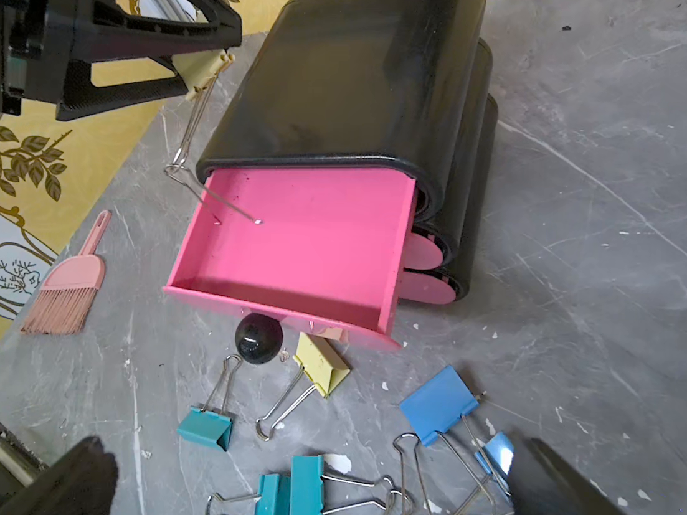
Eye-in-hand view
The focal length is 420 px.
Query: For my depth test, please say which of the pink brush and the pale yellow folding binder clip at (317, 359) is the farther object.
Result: the pink brush
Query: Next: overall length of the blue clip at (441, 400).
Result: approx. 49 millimeters
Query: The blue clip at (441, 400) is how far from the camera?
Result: approx. 316 millimeters
